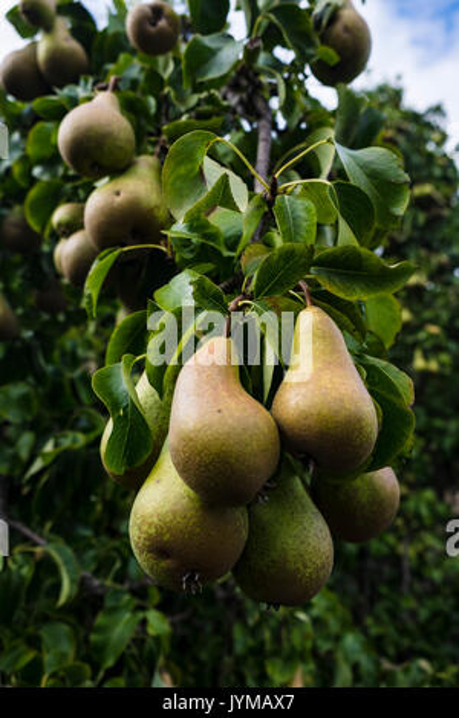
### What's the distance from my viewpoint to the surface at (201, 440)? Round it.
about 55 centimetres

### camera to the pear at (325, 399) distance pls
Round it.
about 57 centimetres

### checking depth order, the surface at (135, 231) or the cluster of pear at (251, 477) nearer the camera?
the cluster of pear at (251, 477)

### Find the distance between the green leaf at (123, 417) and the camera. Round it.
about 61 centimetres

